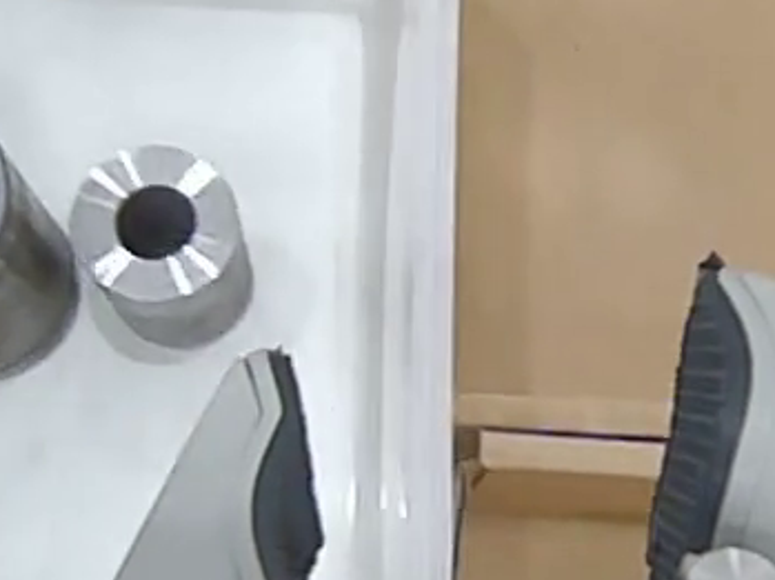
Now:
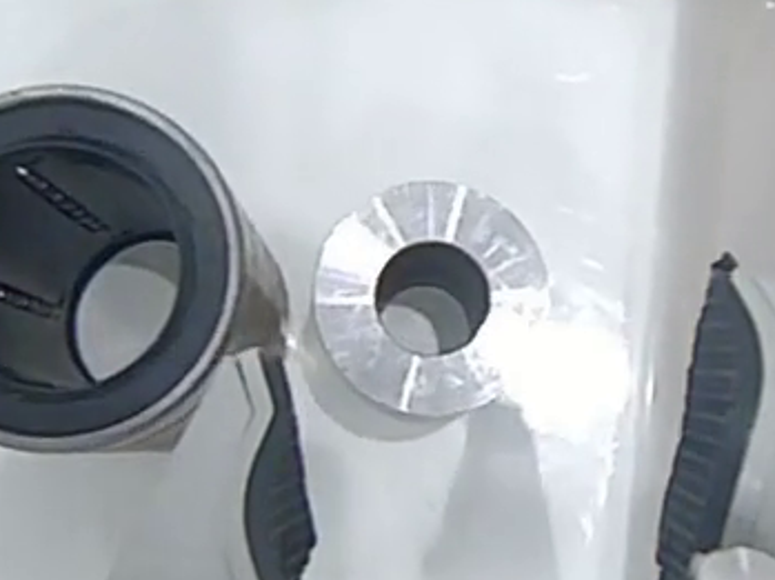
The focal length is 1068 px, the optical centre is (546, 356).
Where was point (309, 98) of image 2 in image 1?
[87, 121]
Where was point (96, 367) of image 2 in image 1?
out of view
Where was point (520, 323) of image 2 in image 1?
[217, 235]
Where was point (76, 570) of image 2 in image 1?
out of view
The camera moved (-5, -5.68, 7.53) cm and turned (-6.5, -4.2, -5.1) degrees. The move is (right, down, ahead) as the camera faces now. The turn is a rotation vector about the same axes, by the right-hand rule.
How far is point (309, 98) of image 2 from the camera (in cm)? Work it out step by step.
In image 1: (87, 121)
Lens distortion: small
With the camera's turn undone = (87, 121) rotated by (6.5, 4.2, 5.1) degrees = (191, -38)
Shift in y = -38 − 98 = -136 px
Pixels from centre = -38 − 356 = -394 px
Depth = (focal length × move down − pixels from centre × move ahead) / shift = (1068 × (-5.68) − (-394) × 7.53) / (-136) = (-6066.24 − (-2966.82)) / (-136) = -3099.42 / (-136) = 22.8 cm
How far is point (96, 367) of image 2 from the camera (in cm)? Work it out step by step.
In image 1: out of view, so can't triangulate
Depth by eye ≈ 21.2 cm
